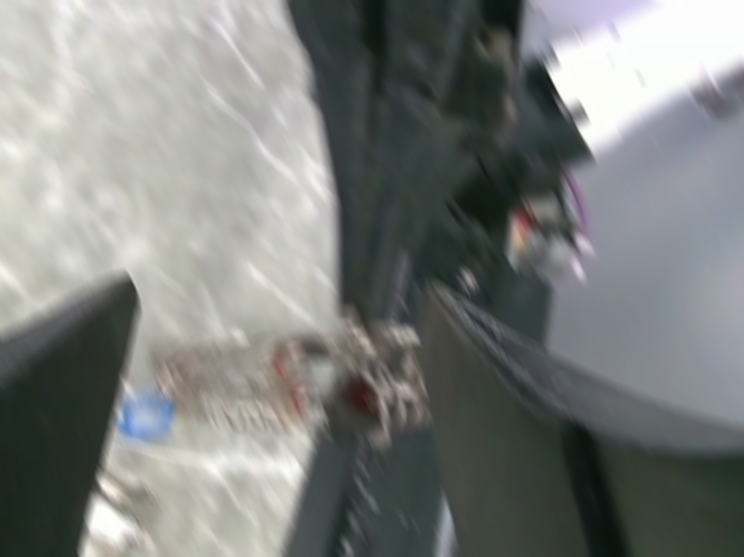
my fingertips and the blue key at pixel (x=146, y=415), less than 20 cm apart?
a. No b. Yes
a

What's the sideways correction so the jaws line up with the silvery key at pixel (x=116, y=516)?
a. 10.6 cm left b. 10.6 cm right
a

